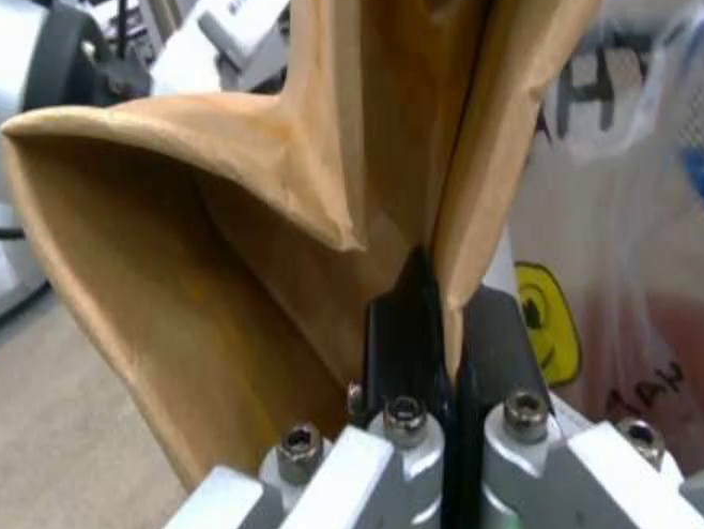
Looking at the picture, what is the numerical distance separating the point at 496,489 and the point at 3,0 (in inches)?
9.12

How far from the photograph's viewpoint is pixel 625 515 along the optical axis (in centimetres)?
6.4

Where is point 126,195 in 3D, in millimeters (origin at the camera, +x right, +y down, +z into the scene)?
(-48, -11, 115)

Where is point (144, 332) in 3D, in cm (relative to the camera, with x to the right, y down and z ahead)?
(-4.0, 1.0, 10.3)

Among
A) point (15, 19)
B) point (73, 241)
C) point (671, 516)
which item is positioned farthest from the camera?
point (15, 19)

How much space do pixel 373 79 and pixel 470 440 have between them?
0.204 feet

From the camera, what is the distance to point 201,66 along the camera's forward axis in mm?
250

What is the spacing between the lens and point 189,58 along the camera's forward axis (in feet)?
0.824

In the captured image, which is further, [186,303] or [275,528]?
[186,303]

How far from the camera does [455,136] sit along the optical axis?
123 millimetres

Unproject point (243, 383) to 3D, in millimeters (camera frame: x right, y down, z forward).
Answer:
(-25, 21, 120)

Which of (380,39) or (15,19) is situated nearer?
(380,39)

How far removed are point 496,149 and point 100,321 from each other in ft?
0.245

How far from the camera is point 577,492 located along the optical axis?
7.2 cm

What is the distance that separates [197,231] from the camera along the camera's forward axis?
133mm

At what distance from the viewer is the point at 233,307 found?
13.1 cm

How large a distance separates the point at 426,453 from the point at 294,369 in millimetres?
61

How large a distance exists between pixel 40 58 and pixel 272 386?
0.156 meters

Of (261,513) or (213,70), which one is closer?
(261,513)

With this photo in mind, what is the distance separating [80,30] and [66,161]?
0.142m

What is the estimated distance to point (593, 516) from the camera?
70 mm

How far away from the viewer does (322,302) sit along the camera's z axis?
0.145 m

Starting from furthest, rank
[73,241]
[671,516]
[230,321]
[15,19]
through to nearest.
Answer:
1. [15,19]
2. [230,321]
3. [73,241]
4. [671,516]
